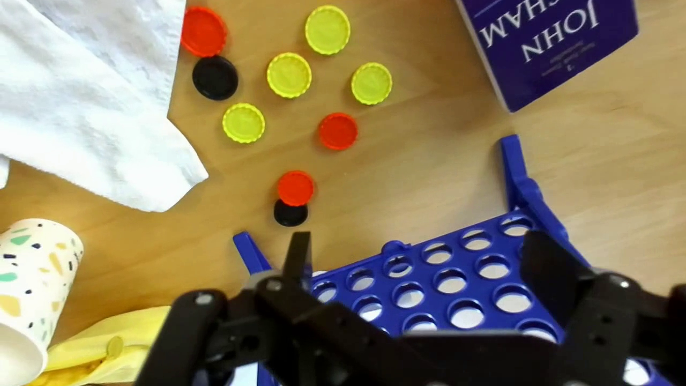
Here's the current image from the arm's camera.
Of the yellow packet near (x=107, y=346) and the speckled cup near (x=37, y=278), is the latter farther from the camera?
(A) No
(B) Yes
A
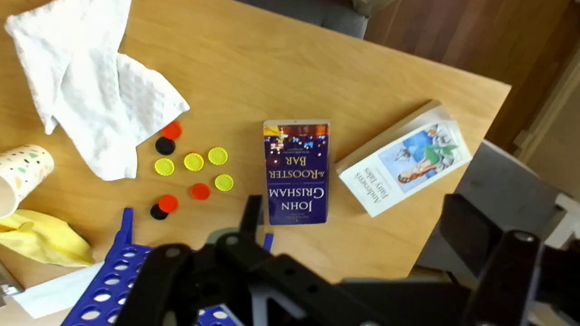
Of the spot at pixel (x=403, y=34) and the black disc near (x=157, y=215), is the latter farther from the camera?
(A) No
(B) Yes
A
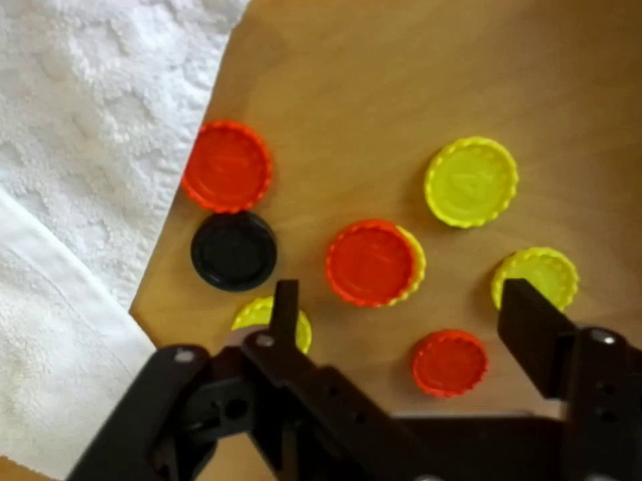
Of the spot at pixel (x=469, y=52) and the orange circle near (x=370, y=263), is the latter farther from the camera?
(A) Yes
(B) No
A
